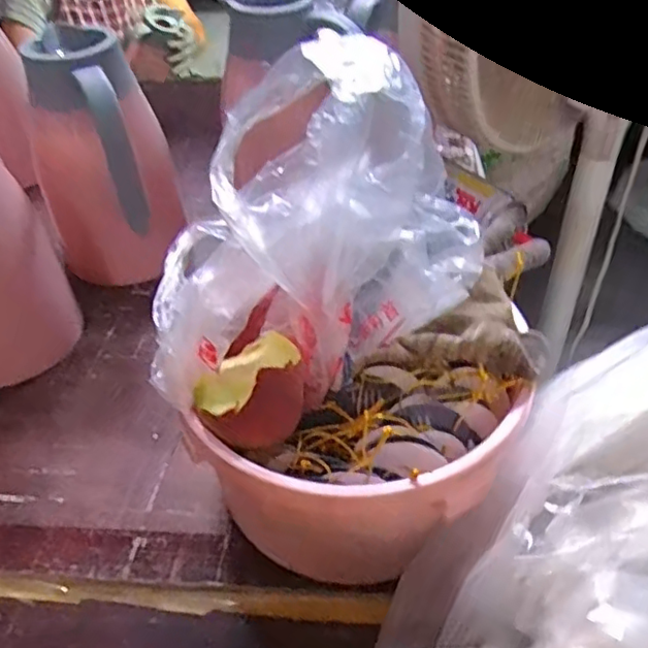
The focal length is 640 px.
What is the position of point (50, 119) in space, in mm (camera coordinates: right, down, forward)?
(-251, -188, 588)

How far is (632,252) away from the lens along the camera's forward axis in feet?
6.137

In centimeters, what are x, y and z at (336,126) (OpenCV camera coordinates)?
(0.7, -10.4, 33.9)

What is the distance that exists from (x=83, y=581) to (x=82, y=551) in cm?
2.2

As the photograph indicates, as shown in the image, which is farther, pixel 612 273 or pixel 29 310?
pixel 612 273

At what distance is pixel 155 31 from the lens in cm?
144.5

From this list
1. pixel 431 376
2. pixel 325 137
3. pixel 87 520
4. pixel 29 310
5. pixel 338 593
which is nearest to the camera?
pixel 325 137

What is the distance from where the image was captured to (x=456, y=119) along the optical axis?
0.705 metres

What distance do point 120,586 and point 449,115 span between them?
56.0 centimetres

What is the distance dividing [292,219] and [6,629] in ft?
1.058

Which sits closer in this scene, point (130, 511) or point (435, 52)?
point (130, 511)

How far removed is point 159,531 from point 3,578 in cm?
10.6

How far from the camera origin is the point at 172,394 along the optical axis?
36.8 cm

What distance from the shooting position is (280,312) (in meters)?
0.390

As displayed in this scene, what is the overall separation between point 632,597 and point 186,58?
1.497m

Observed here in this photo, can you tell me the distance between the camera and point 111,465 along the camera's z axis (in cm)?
50.3

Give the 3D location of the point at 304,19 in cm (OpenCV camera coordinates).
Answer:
(-1.9, -29.9, 63.0)

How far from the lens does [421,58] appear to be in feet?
2.125

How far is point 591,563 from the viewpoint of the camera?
0.292 m

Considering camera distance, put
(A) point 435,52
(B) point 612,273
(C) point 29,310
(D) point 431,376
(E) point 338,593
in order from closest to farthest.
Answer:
(D) point 431,376 < (E) point 338,593 < (C) point 29,310 < (A) point 435,52 < (B) point 612,273

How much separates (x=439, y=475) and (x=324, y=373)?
3.24 inches

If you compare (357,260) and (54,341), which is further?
(54,341)

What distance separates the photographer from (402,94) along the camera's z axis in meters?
0.357
